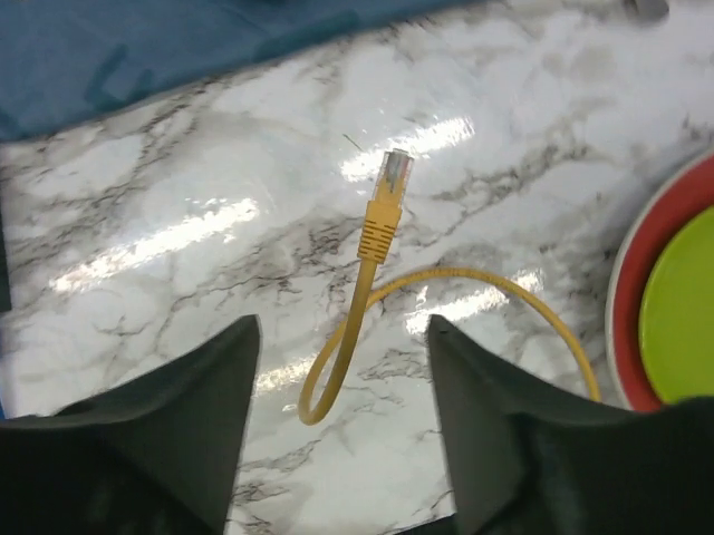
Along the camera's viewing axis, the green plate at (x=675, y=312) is 26.0 centimeters out.
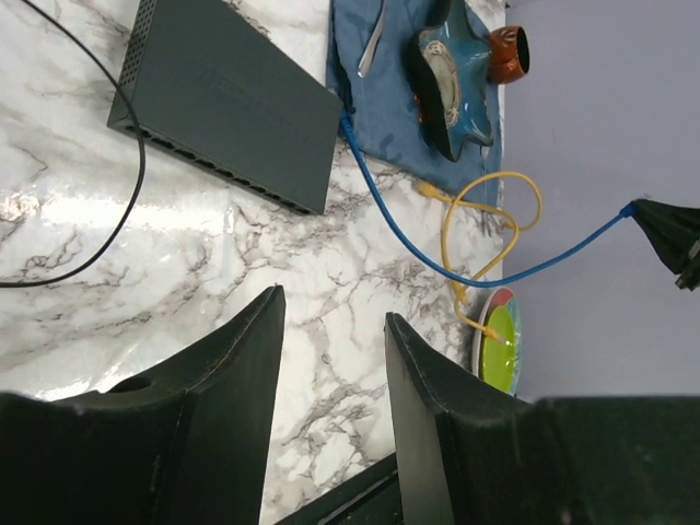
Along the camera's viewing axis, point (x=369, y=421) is 43.7 centimeters out.
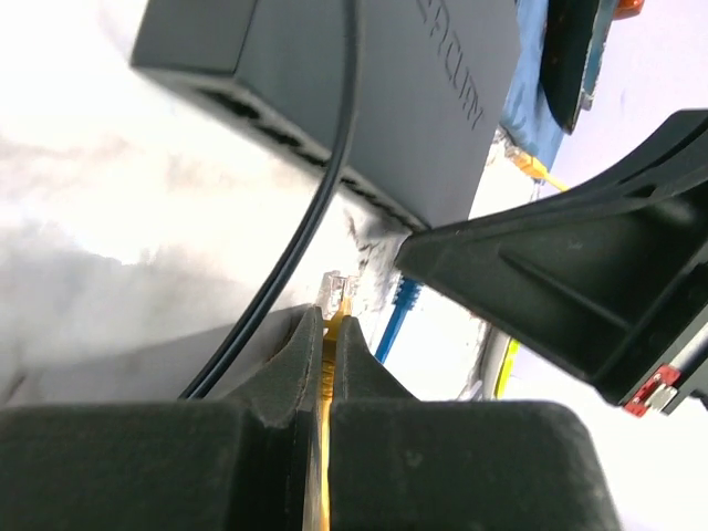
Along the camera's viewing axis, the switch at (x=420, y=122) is 12.6 centimeters out.
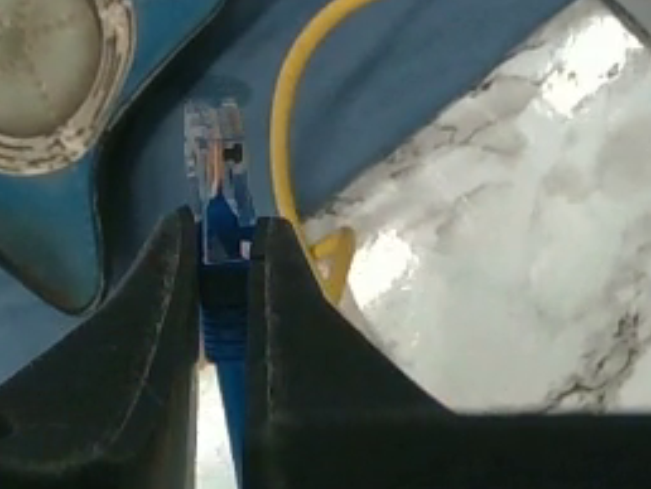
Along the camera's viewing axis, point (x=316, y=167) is 35.6 centimeters out.
